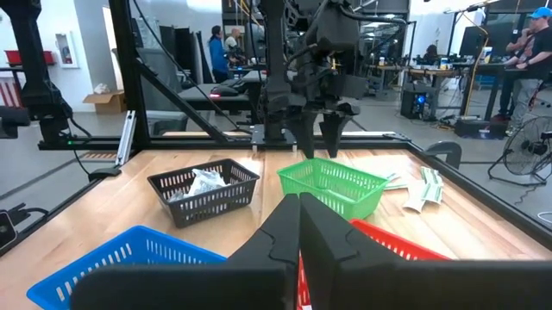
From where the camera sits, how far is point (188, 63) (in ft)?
10.761

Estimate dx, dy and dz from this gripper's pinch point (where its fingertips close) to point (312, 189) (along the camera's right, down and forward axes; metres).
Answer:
(0.046, 0.032, 0.314)

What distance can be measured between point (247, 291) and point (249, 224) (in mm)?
407

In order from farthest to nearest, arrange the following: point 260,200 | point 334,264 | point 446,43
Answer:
1. point 446,43
2. point 260,200
3. point 334,264

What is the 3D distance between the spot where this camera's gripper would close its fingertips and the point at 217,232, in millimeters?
328

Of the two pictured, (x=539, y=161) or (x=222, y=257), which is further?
(x=539, y=161)

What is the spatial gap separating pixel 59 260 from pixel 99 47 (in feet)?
14.332

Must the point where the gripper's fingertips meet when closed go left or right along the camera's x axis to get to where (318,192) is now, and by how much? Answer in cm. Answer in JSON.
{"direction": "right", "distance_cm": 5.4}

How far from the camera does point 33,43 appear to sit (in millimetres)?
616

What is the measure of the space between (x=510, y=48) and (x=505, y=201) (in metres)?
3.735

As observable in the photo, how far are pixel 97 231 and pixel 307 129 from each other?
351mm

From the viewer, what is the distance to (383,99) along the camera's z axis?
15.101ft

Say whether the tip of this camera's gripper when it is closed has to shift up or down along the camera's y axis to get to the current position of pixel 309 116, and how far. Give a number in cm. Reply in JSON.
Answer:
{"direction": "up", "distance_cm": 8.0}

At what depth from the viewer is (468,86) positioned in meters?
3.422

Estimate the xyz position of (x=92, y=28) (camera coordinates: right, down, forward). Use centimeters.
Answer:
(-242.6, -169.6, 367.8)

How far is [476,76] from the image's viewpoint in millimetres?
3442

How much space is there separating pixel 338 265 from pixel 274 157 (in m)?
0.658

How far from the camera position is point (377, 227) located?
12.78 inches

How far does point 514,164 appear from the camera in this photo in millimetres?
2581

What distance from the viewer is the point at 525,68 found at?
3.001 metres

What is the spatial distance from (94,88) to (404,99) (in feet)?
14.173

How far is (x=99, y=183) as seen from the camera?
565mm

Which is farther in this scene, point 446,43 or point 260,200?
point 446,43

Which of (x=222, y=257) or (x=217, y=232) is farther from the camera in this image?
(x=217, y=232)

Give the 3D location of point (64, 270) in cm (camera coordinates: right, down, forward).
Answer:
(-19.6, 10.7, 25.8)

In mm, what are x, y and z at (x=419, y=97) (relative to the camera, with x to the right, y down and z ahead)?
(2007, -817, 3873)

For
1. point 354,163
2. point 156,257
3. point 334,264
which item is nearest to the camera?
point 334,264
